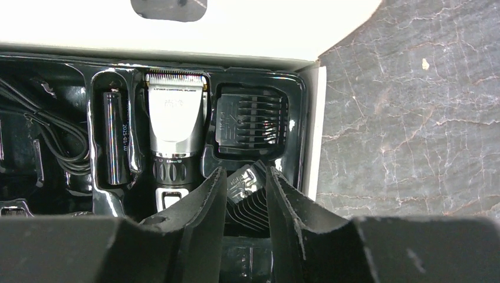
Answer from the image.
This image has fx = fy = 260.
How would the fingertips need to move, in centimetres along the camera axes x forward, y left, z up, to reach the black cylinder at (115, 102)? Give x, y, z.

[2.1, 8.9, 4.4]

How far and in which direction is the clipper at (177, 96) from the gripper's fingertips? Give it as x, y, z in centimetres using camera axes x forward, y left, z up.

[3.2, 5.0, 5.0]

